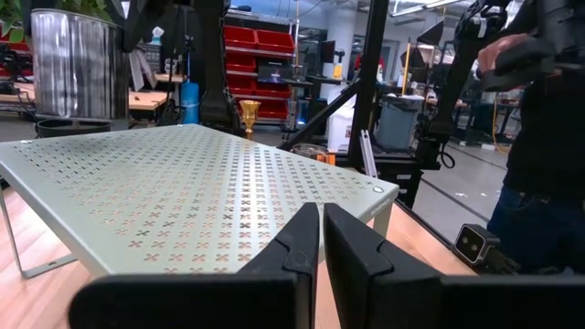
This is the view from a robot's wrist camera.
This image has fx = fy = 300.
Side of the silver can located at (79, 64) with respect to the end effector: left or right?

I'd say left.

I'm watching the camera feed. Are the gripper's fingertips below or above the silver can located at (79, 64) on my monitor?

The gripper's fingertips appear below the silver can located at (79, 64) in the image.

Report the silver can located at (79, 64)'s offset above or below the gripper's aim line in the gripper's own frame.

You'd move 2.1in up.

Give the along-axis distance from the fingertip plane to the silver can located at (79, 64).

6.6in forward.

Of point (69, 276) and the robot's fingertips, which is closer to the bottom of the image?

Point (69, 276) is closer to the bottom edge than the robot's fingertips.

